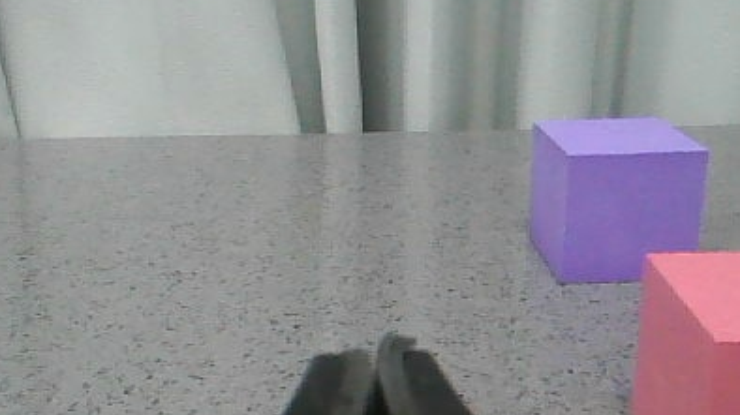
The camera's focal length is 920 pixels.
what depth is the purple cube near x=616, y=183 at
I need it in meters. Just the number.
0.393

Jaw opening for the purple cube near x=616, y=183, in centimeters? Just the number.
8.0

